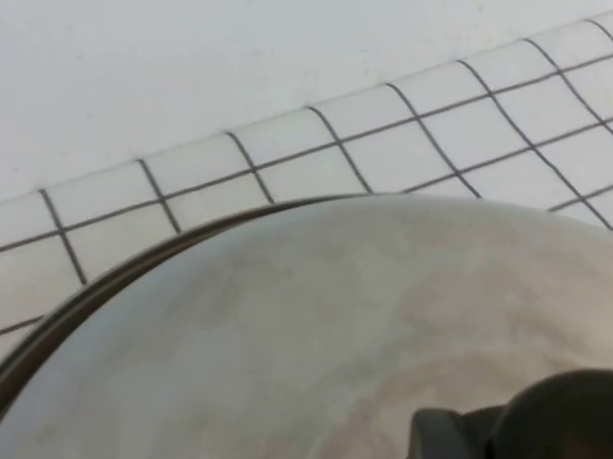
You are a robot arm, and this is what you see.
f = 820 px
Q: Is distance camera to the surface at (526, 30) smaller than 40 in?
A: Yes.
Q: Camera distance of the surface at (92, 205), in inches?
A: About 16.5 in.
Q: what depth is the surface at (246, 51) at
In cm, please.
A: About 40.3 cm.
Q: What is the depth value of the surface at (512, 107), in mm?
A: About 499 mm.
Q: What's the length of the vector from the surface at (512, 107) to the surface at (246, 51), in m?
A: About 0.179 m.
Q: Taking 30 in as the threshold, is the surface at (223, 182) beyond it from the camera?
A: No.
